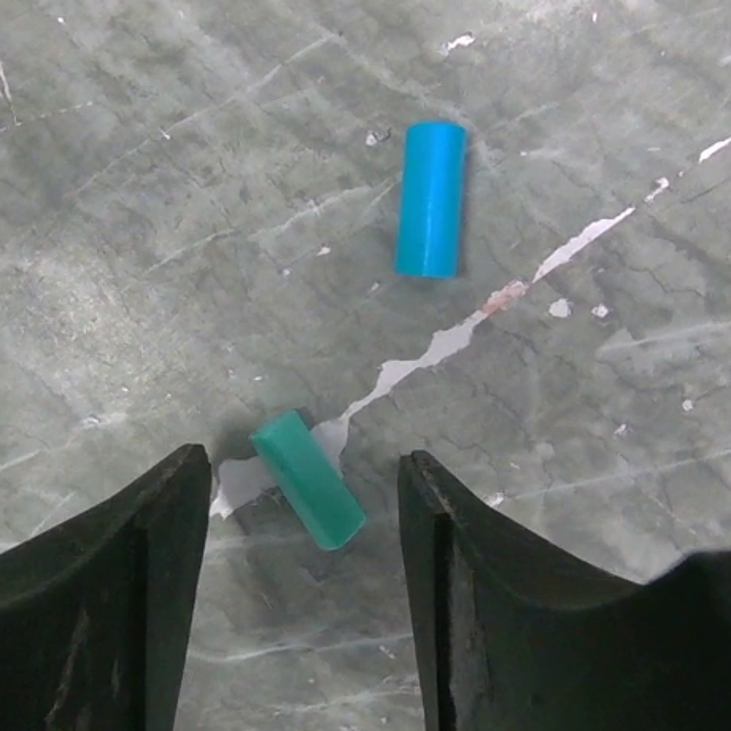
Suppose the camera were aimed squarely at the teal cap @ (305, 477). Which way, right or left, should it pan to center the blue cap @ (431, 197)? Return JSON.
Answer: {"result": "right"}
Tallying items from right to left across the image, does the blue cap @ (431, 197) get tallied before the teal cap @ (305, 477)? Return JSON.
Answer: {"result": "yes"}
